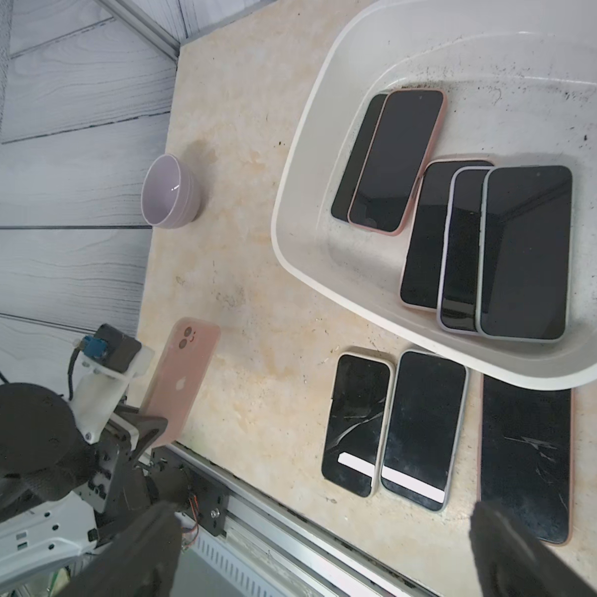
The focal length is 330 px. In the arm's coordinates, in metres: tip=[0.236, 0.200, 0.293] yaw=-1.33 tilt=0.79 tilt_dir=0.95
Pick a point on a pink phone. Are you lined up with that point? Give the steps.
Pink phone: at (182, 381)
Spot straight below the gripper: (484, 400)
Error right in the picture ≈ -0.292 m
Error up in the picture ≈ 0.009 m
Picture right, in the arm's axes = (cos(yaw), sin(yaw)) = (cos(-1.33), sin(-1.33)) = (0.238, -0.971)
Picture up, in the arm's axes = (-sin(yaw), cos(yaw)) = (0.971, 0.238)
Move = error right × picture right + error up × picture up = -0.292 × (0.238, -0.971) + 0.009 × (0.971, 0.238) = (-0.061, 0.286) m
Target = tip + move = (0.236, 0.200) + (-0.061, 0.286) = (0.175, 0.486) m
Distance to move = √((-0.061)² + 0.286²) = 0.292 m
Lined up (within 0.02 m)? 0.292 ≥ 0.02, so no
